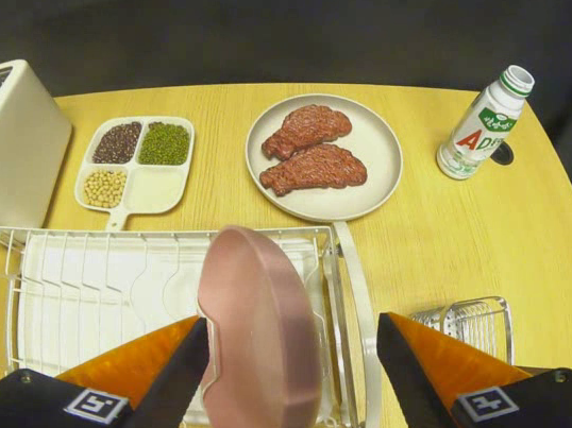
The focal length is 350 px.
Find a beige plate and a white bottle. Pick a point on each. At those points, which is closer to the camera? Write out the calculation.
Beige plate: pixel (376, 183), depth: about 42.9 cm
White bottle: pixel (484, 125), depth: about 35.6 cm
Comparison: 35.6 < 42.9
Answer: white bottle
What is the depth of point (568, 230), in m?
0.406
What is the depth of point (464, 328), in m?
0.328
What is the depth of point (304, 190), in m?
0.423
